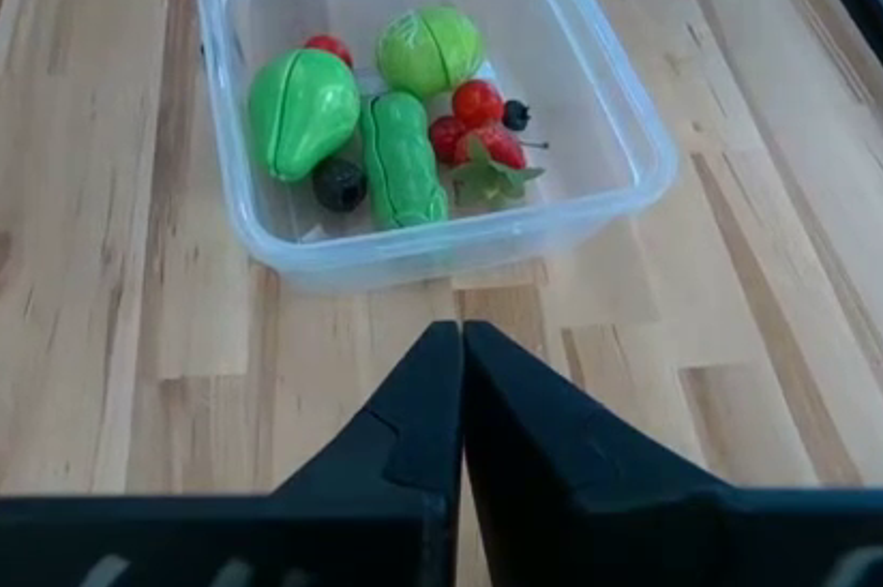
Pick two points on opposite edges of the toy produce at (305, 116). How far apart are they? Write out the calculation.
True size ≈ 4.9 cm
Endpoints: (264, 67), (334, 150)
Size in the image = √((334 − 264)² + (150 − 67)²) = 109 px
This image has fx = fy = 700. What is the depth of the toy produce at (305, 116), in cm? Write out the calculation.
Distance = focal length × true size ÷ size in the image = 700 × 4.9 ÷ 109 = 31.5 cm
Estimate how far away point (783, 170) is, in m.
0.36
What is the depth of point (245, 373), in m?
0.28
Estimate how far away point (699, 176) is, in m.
0.35
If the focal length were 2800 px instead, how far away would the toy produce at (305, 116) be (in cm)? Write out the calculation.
Distance = focal length × true size ÷ size in the image = 2800 × 4.9 ÷ 109 = 125.9 cm
